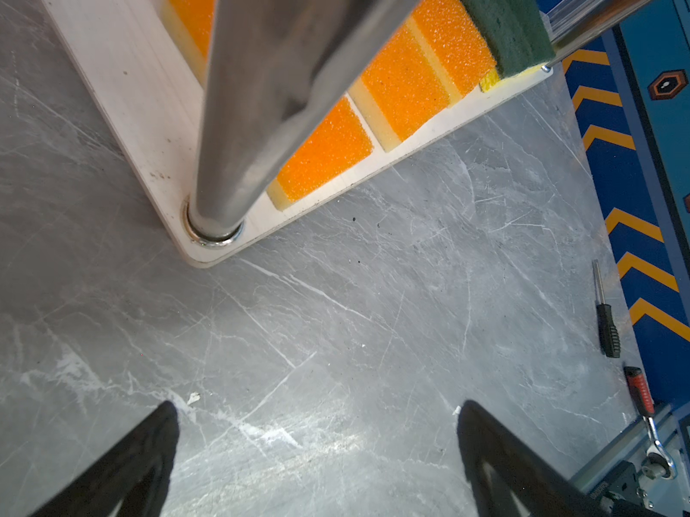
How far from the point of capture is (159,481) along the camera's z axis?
0.260ft

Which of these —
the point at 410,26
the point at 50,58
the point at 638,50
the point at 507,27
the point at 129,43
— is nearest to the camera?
the point at 129,43

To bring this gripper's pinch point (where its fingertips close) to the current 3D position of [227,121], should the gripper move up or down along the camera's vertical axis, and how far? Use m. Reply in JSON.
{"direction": "up", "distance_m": 0.080}

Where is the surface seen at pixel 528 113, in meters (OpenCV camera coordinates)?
(0.297, -0.222, 0.500)

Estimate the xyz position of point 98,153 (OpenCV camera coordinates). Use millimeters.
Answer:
(-161, -64, 175)

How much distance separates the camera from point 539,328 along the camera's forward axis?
1.343 feet

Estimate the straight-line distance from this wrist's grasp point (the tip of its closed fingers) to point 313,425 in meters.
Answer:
0.148

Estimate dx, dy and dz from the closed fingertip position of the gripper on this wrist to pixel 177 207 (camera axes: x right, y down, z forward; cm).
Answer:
(-7.5, -7.3, 4.2)

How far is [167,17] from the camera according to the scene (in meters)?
0.142

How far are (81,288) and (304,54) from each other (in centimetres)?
19.5

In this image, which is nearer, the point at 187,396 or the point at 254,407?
the point at 187,396

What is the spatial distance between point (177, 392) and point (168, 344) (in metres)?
0.029

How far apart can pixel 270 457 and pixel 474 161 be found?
1.272 ft

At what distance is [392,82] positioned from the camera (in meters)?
0.207

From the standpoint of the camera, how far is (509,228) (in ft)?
1.354

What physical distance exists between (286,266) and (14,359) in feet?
0.540

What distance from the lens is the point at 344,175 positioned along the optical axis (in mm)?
198

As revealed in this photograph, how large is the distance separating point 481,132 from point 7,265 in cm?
49.3

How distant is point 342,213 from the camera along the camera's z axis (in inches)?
10.67

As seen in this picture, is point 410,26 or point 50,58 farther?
point 410,26

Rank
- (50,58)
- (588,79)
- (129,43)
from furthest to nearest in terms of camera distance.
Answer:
(588,79) → (50,58) → (129,43)

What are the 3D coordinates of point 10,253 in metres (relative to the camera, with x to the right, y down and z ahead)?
(-0.187, -0.003, 0.146)

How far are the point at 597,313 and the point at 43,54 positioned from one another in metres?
0.711

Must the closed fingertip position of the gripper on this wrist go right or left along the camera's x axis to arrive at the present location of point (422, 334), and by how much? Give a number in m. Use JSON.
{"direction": "right", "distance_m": 0.084}

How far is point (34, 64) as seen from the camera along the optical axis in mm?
164

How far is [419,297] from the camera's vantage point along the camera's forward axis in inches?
11.99

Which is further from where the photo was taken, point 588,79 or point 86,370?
point 588,79
